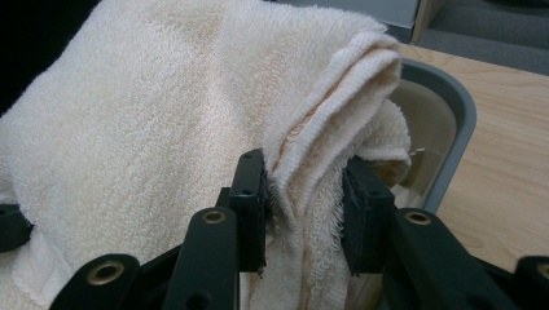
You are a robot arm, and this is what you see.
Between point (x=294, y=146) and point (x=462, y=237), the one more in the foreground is point (x=294, y=146).
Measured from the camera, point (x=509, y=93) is 24.5 cm away.
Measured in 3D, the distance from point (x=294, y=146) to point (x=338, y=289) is 4.4 cm.
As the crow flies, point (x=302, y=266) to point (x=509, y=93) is 27.1 cm.
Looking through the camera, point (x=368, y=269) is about 7.6 cm away.
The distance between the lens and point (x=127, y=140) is 9.8 cm.
